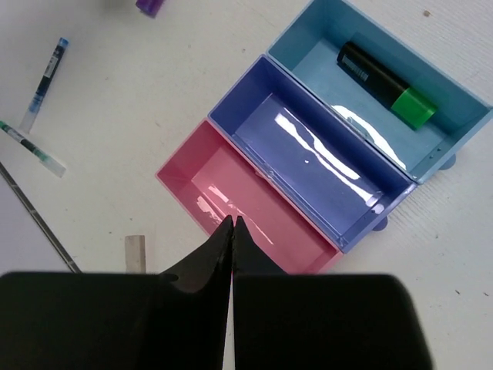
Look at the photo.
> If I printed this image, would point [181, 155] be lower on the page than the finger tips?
No.
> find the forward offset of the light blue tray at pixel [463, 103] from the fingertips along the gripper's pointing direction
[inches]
Roughly 4.6 inches.
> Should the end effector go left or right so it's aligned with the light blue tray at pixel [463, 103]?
Should be right.
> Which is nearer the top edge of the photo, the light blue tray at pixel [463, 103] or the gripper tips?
The light blue tray at pixel [463, 103] is closer to the top edge than the gripper tips.
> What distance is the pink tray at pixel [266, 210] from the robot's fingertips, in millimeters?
174 millimeters away.
